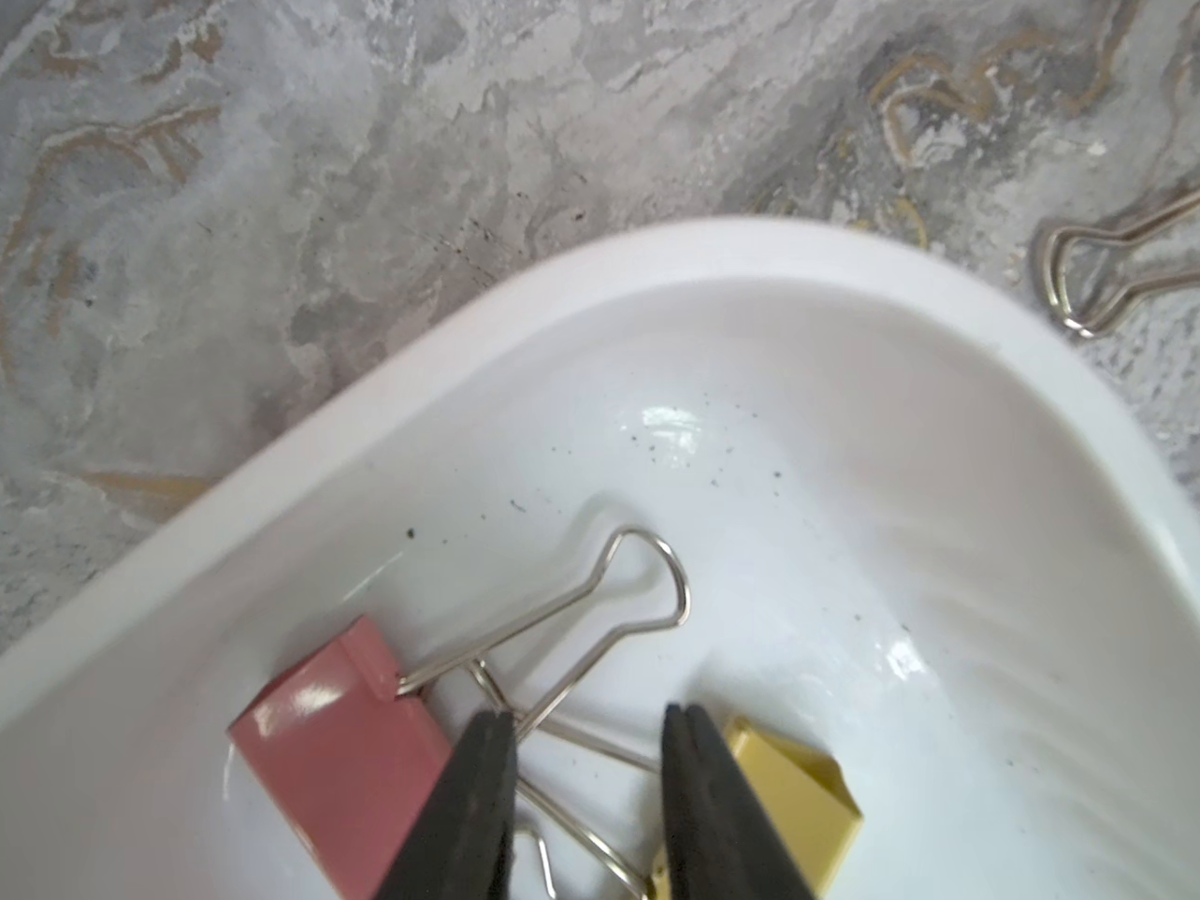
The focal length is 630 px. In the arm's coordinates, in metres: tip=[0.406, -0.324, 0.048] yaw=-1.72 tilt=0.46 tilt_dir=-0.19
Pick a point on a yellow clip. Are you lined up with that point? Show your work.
Yellow clip: pixel (793, 791)
Where the gripper would land: (586, 649)
Offset right in the image ≈ 0.037 m
Offset up in the image ≈ -0.021 m
Image right, in the arm's axes = (cos(yaw), sin(yaw)) = (cos(-1.72), sin(-1.72)) = (-0.149, -0.989)
Image up, in the arm's axes = (-sin(yaw), cos(yaw)) = (0.989, -0.149)
Move = offset right × image right + offset up × image up = 0.037 × (-0.149, -0.989) + (-0.021) × (0.989, -0.149) = (-0.026, -0.033) m
Goal = tip + move = (0.406, -0.324) + (-0.026, -0.033) = (0.380, -0.357) m
Length of the move = √((-0.026)² + (-0.033)²) = 0.042 m
Lined up (within 0.02 m)? 0.042 ≥ 0.02, so no
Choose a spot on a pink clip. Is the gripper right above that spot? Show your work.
Pink clip: pixel (339, 753)
Where the gripper would land: (586, 649)
Offset right in the image ≈ -0.046 m
Offset up in the image ≈ -0.016 m
Image right, in the arm's axes = (cos(yaw), sin(yaw)) = (cos(-1.72), sin(-1.72)) = (-0.149, -0.989)
Image up, in the arm's axes = (-sin(yaw), cos(yaw)) = (0.989, -0.149)
Move = offset right × image right + offset up × image up = -0.046 × (-0.149, -0.989) + (-0.016) × (0.989, -0.149) = (-0.009, 0.048) m
Goal = tip + move = (0.406, -0.324) + (-0.009, 0.048) = (0.397, -0.276) m
Length of the move = √((-0.009)² + 0.048²) = 0.049 m
Lined up (within 0.02 m)? 0.049 ≥ 0.02, so no
